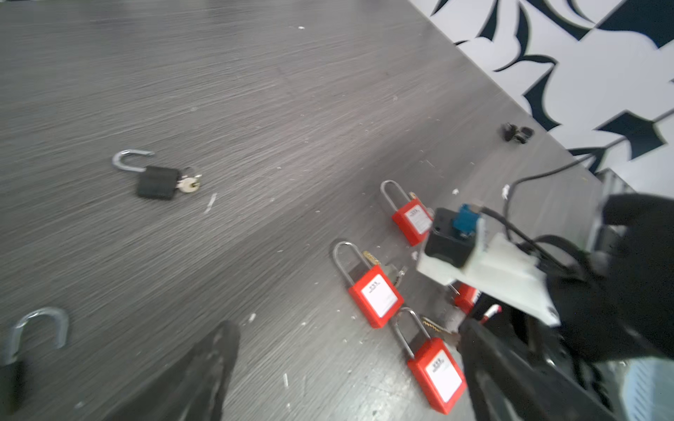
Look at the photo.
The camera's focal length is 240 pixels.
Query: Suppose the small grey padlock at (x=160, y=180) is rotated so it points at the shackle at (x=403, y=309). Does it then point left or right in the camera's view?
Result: Right.
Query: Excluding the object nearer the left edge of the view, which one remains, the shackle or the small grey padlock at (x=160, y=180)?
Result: The shackle.
